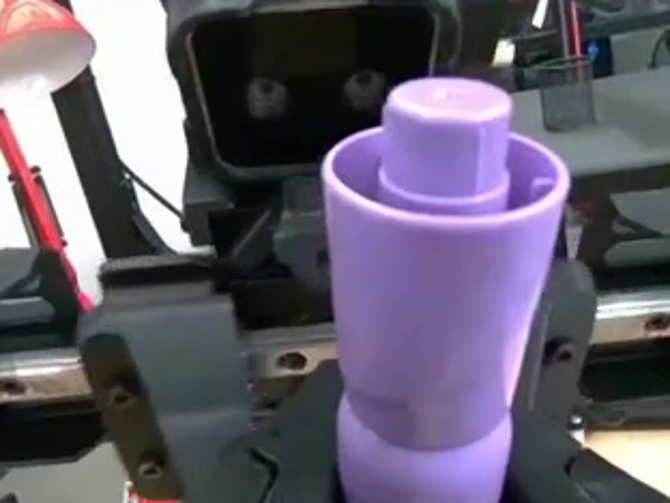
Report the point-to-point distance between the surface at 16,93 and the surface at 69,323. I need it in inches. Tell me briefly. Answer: Roughly 20.8 inches in a straight line.
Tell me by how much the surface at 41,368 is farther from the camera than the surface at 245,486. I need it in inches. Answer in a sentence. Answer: Depth difference is 3.3 inches.
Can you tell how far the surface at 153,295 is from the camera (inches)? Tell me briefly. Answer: 5.3 inches from the camera.
